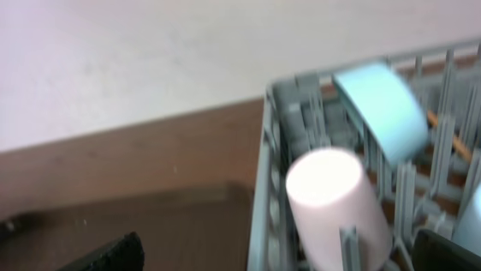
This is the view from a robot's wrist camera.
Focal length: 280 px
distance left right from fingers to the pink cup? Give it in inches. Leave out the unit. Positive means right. 1.6
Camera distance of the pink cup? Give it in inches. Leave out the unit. 7.1
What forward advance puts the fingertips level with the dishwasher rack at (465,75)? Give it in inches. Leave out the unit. 12.0
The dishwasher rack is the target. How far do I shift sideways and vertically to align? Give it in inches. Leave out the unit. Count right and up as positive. 10.1, 0.5
